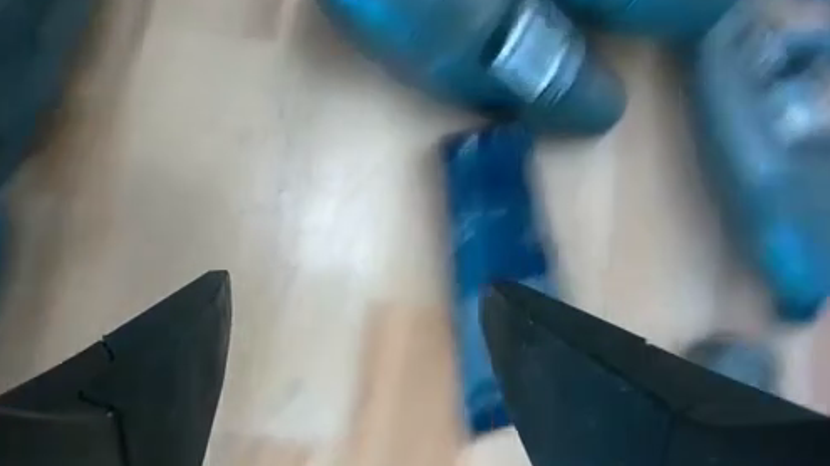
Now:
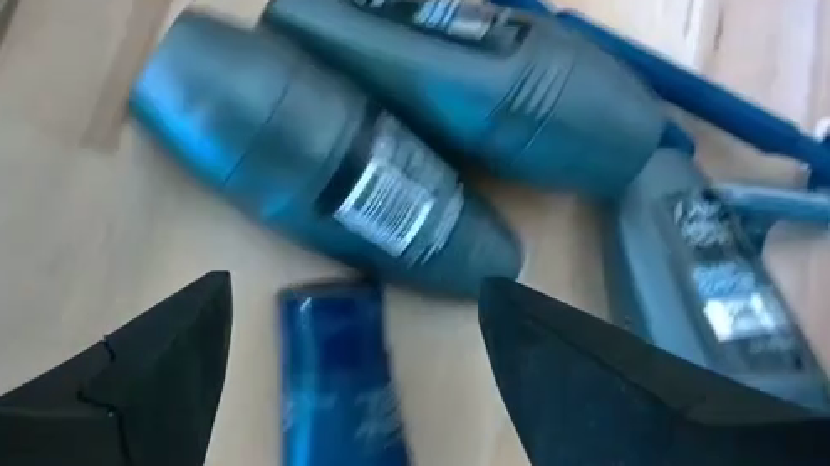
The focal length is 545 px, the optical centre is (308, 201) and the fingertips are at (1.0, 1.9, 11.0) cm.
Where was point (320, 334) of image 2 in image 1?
[478, 173]
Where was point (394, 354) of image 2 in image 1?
[533, 192]
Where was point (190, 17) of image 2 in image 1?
out of view
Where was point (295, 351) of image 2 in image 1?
[458, 190]
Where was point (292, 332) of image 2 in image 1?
[453, 174]
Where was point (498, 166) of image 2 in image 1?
[606, 23]
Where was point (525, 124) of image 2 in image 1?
out of view
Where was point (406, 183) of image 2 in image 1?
[545, 36]
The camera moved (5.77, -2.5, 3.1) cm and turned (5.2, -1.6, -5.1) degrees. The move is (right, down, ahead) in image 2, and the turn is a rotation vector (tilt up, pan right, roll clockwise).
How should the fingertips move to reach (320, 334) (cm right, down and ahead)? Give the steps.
Same point in image 1: (478, 173)
Lens distortion: small
With the camera's turn undone = (478, 173) rotated by (-5.2, 1.6, 5.1) degrees = (495, 238)
Disparity in x = 495 - 320 = 175 px
Pixels from centre = 495 - 308 = 187 px
Depth = (focal length * move right - pixels from centre * move ahead) / disparity = (545 * 5.77 - 187 * 3.1) / 175 = (3144.65 - 579.7) / 175 = 2564.95 / 175 = 14.7 cm
Right of the camera = (x - centre x) * depth / focal length = (320 - 308) * 14.7 / 545 = 0.3 cm
Down from the camera = (y - centre y) * depth / focal length = (334 - 201) * 14.7 / 545 = 3.6 cm
From the fingertips = (right, down, depth) - fingertips = (0.3, 3.6, 14.7) - (1.0, 1.9, 11.0) = (-0.7, 1.7, 3.7) cm
Would closing now pinch that exact spot? no
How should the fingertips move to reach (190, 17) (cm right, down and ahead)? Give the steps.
Same point in image 1: out of view, so can't triangulate
Estimated depth: about 14.6 cm
Right of the camera = (x - centre x) * depth / focal length = (190 - 308) * 14.6 / 545 = -3.2 cm
Down from the camera = (y - centre y) * depth / focal length = (17 - 201) * 14.6 / 545 = -4.9 cm
From the fingertips = (right, down, depth) - fingertips = (-3.2, -4.9, 14.6) - (1.0, 1.9, 11.0) = (-4.2, -6.8, 3.6) cm
Would closing now pinch that exact spot? no
